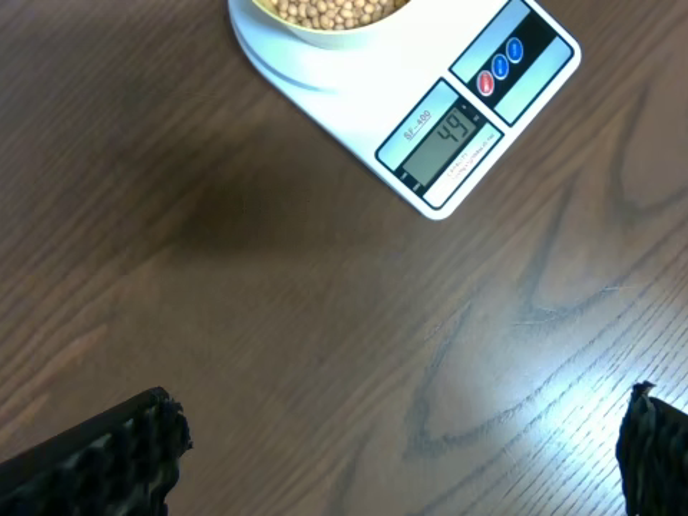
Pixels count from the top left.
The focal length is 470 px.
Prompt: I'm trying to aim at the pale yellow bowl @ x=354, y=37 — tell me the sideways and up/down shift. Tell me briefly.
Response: 1.1 inches left and 2.7 inches up should do it.

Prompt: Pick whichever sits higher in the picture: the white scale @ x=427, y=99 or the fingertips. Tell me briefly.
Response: The white scale @ x=427, y=99 is higher in the picture.

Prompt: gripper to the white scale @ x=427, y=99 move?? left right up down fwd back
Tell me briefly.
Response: 0.6 inches right, 1.3 inches up and 9.5 inches forward to reach the white scale @ x=427, y=99.

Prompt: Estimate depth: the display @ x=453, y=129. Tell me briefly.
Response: Depth: 11.8 inches.

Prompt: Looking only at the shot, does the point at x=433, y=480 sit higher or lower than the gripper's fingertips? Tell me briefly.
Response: The point at x=433, y=480 is lower in the shot.

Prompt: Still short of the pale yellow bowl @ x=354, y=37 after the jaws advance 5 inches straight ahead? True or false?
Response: True

